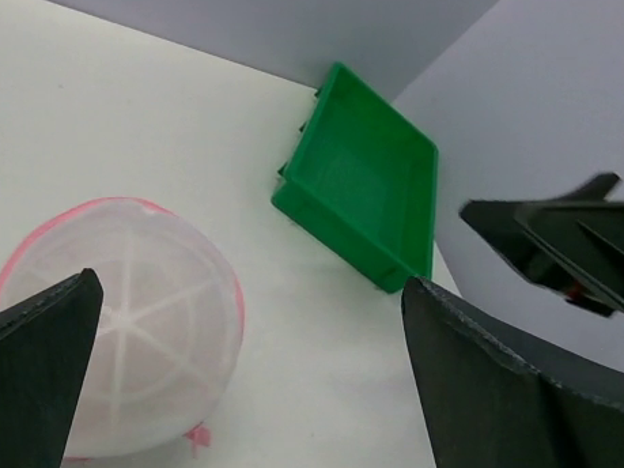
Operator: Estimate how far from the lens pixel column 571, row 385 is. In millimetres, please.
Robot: 78
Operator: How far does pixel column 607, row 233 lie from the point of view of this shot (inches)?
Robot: 12.1
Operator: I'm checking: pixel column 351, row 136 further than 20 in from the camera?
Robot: Yes
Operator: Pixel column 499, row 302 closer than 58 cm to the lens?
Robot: No
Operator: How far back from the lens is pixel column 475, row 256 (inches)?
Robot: 36.6
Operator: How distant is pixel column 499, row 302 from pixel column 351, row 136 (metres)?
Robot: 0.370
